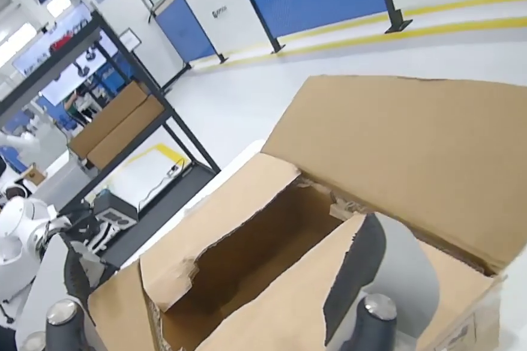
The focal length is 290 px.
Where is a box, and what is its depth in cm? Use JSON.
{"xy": [131, 96], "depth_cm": 90.5}
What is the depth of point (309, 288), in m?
0.23
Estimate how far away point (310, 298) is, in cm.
22.5
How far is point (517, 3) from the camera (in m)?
1.42
